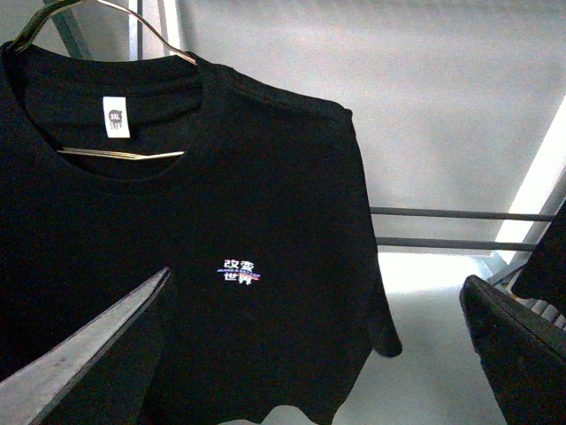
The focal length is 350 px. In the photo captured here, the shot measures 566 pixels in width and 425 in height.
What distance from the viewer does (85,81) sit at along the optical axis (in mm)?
281

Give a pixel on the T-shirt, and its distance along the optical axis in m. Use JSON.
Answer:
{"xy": [266, 196], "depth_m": 0.315}

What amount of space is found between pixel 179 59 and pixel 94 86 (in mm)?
72

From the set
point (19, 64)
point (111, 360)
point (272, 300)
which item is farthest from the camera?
point (272, 300)

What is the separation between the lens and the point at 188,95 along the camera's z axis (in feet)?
0.936

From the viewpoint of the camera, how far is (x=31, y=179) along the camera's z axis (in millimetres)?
284

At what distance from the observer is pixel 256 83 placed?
27.6 centimetres

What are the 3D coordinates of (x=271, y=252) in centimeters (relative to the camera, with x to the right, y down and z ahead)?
(-1.1, 3.5, 35.4)

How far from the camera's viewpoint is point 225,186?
29.9 cm

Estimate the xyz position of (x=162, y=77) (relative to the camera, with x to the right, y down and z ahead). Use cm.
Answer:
(-9.7, -11.3, 28.3)

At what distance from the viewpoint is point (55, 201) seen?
29.3 centimetres

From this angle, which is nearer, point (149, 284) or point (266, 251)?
point (149, 284)

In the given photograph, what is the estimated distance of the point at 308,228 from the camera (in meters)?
0.344

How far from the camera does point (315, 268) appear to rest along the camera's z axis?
371mm

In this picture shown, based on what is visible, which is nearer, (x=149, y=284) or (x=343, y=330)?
(x=149, y=284)

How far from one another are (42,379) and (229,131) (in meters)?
0.233

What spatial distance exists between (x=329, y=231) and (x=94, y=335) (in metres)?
0.288

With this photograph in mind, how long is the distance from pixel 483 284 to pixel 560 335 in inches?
0.78

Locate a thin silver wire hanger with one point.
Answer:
[125, 155]

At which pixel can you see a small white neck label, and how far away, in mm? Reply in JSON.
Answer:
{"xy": [116, 118], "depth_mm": 284}
